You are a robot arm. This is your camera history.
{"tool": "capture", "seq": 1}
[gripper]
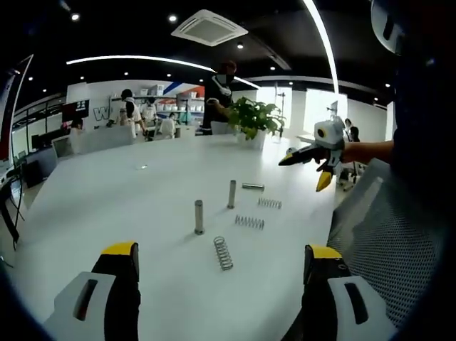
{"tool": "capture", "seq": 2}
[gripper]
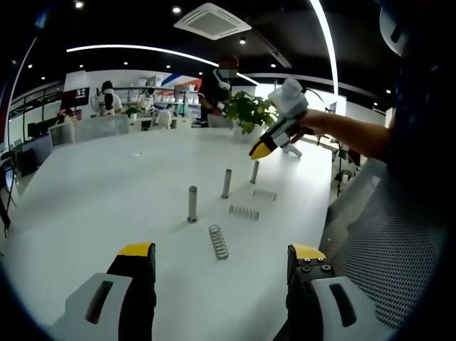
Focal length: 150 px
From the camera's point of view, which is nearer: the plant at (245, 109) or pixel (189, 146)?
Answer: Pixel (189, 146).
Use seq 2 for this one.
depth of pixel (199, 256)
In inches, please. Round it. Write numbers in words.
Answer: Seven inches.
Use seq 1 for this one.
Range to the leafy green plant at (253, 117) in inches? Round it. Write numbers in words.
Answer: Thirty-three inches.
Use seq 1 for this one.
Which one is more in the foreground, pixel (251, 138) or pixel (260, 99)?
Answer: Pixel (251, 138).
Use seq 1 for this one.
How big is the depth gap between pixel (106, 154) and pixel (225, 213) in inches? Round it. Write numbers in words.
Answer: Sixteen inches.
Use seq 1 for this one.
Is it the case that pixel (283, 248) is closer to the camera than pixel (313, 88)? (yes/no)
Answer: Yes.
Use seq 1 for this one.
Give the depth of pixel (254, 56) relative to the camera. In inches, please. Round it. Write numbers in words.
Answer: One hundred thirty-five inches.
